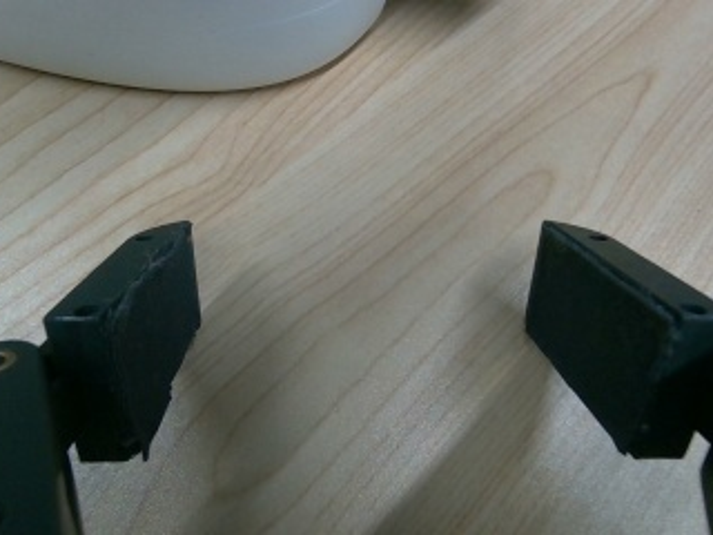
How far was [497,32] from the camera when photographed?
0.476 ft

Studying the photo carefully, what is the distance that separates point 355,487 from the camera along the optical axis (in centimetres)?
9.1

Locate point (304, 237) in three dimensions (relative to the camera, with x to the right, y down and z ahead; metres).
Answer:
(-0.012, -0.007, 0.113)

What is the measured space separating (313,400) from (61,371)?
0.156 feet

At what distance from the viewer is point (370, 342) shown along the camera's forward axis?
10.3 cm

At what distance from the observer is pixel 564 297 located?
84 millimetres

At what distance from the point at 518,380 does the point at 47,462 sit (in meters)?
0.084

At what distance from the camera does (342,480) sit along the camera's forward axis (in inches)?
3.59

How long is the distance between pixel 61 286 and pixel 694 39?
0.187 meters

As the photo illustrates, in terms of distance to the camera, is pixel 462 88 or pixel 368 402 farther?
pixel 462 88

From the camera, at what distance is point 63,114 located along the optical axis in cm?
12.4

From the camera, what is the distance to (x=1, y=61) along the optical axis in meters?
0.128

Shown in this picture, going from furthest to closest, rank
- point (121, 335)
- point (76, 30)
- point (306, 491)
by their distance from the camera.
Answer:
point (76, 30) > point (306, 491) > point (121, 335)

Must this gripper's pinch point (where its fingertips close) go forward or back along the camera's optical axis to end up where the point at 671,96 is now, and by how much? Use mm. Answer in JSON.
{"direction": "forward", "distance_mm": 26}

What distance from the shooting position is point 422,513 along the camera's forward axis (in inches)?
3.52

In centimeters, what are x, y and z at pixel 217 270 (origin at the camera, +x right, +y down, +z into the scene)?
(-3.2, 0.1, 10.8)

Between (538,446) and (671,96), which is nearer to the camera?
(538,446)

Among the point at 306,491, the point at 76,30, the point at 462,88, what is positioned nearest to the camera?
the point at 306,491

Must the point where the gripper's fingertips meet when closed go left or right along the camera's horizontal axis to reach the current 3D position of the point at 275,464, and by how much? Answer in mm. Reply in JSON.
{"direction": "left", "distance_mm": 20}

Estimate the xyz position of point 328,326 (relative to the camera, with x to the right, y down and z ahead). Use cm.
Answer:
(-0.6, 1.3, 10.4)

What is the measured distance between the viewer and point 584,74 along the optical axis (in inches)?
5.49

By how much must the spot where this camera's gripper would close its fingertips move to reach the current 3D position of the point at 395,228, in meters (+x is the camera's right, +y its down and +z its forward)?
(0.005, -0.011, 0.003)

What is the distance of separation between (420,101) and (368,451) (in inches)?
3.56

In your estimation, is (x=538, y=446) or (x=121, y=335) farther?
(x=538, y=446)

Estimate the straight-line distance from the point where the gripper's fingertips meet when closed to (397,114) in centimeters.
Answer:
4.7

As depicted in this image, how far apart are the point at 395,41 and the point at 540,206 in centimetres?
6.5

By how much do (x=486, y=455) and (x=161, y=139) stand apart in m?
0.106
